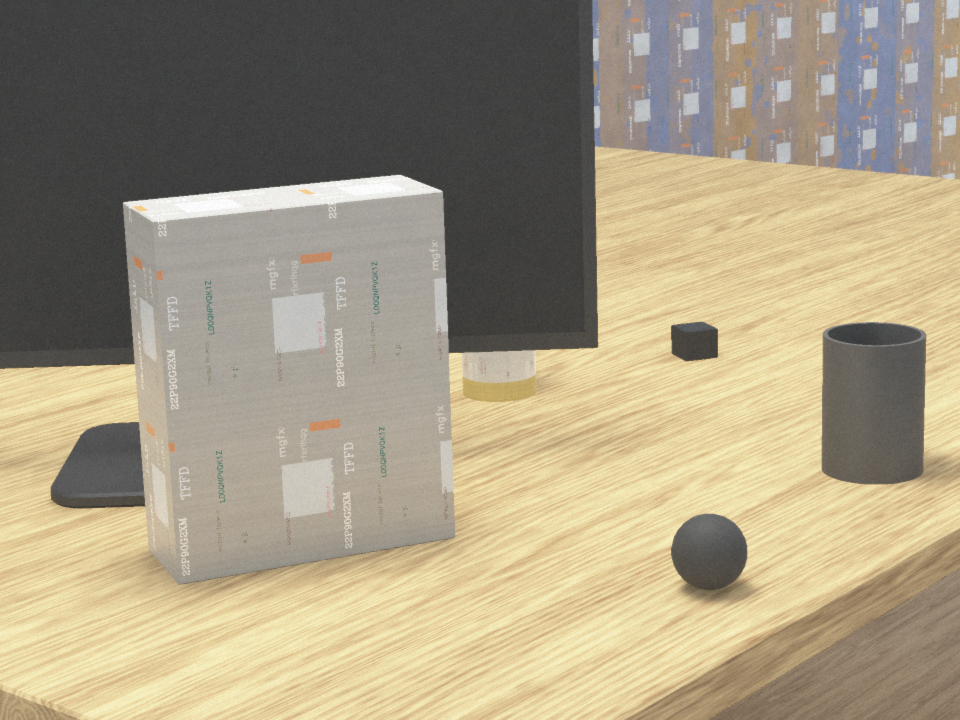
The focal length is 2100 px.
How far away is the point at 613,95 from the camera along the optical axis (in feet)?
17.525

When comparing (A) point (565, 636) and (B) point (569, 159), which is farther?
(B) point (569, 159)

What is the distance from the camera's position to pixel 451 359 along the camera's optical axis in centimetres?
170.5

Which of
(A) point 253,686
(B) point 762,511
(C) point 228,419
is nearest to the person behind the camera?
(A) point 253,686

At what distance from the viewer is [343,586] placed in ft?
3.952

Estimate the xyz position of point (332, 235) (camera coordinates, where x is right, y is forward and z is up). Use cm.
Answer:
(-8.5, 120.5, 7.1)

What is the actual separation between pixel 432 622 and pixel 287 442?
0.488 feet

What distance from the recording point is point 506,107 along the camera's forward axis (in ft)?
4.522

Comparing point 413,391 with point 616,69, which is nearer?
point 413,391

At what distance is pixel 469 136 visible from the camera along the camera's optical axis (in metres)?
1.383

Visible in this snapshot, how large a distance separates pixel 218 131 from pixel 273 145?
0.037 m

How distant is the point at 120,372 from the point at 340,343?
52.0 cm

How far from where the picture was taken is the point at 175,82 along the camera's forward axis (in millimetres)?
1370

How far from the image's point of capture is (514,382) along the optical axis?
1575 mm

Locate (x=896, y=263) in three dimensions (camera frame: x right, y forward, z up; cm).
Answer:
(39.8, 201.1, 9.2)

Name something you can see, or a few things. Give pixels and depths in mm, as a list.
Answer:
- mug (873, 402): 1342 mm
- block (694, 341): 1672 mm

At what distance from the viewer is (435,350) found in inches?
49.08

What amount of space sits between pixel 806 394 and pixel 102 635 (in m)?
0.632
